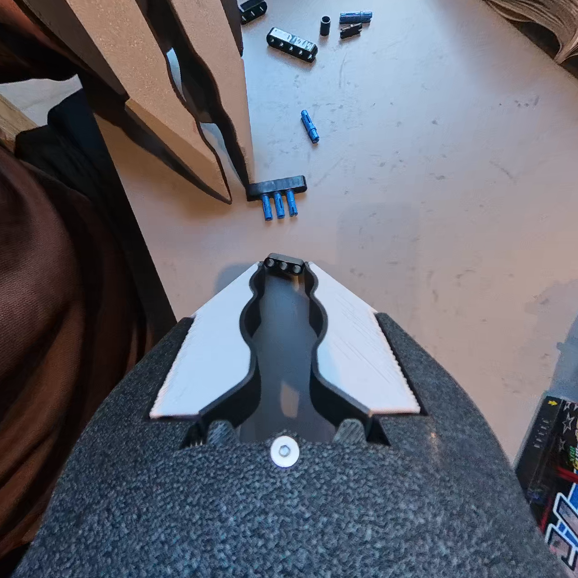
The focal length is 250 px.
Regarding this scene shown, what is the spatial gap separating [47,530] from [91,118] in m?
0.370

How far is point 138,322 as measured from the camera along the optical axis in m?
0.232

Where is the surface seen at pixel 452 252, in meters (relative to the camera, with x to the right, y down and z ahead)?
(0.100, -0.022, 0.156)

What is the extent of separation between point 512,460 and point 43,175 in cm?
41.4

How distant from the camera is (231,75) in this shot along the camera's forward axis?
0.132m

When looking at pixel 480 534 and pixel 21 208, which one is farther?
pixel 21 208

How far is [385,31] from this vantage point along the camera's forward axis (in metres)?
0.193

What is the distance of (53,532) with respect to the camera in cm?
4.3

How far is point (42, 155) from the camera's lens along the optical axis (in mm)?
277

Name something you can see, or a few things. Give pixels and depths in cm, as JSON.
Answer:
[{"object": "short black three-hole beam", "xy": [285, 266], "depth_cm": 14.7}]

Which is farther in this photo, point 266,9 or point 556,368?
point 266,9

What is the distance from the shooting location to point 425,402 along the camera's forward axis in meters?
0.066

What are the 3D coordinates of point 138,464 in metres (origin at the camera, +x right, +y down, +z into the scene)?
(-0.032, 0.037, 0.052)

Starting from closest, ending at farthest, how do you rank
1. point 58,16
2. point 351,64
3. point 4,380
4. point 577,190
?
point 58,16
point 4,380
point 577,190
point 351,64

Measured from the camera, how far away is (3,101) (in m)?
0.673

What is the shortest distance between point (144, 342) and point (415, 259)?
24.0 cm

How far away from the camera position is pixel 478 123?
175 mm

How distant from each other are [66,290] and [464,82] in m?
0.316
